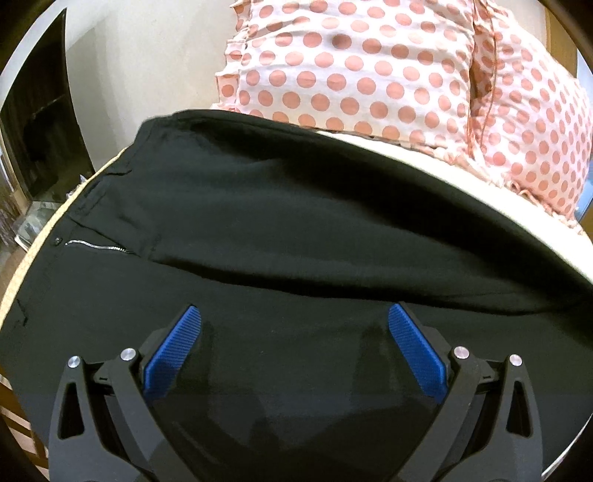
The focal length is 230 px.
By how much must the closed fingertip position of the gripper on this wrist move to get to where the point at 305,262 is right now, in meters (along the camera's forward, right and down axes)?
(0.005, 0.006, -0.023)

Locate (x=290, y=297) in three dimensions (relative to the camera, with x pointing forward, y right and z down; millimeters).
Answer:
(134, -3, 33)

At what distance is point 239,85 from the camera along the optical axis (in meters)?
0.30

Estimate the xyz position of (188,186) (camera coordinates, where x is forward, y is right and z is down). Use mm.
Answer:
(184, -96, -51)

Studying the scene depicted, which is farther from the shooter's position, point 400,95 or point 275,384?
point 400,95

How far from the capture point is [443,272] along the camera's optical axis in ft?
0.42

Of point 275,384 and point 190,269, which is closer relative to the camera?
point 275,384

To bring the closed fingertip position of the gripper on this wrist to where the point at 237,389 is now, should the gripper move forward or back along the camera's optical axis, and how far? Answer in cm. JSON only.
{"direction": "back", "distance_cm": 3.4}

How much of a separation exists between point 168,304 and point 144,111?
0.64m

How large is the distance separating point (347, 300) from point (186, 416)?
11.6cm

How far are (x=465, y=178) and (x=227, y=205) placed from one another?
12.84 inches

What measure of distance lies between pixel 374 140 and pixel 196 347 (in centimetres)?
34.4

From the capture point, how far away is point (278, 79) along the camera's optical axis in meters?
0.28

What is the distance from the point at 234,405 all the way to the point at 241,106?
1.315 feet

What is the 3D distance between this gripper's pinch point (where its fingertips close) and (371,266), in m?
0.05

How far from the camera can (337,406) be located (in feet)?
0.30

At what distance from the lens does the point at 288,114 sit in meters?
0.32

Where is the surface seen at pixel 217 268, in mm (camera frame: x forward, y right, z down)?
(136, -49, 16)

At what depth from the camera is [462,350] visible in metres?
0.06

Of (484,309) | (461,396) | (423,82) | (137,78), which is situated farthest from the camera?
(137,78)

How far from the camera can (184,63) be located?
14.40 inches

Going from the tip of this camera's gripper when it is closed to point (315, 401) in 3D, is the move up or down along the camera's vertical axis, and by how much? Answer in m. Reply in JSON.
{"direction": "down", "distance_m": 0.045}

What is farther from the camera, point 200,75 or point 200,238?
point 200,75

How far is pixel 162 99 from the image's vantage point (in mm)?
437

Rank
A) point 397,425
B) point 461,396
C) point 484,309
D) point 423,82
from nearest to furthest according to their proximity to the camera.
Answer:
point 461,396 < point 397,425 < point 484,309 < point 423,82

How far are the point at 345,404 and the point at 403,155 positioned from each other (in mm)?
310

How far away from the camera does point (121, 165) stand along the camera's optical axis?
22.9 cm
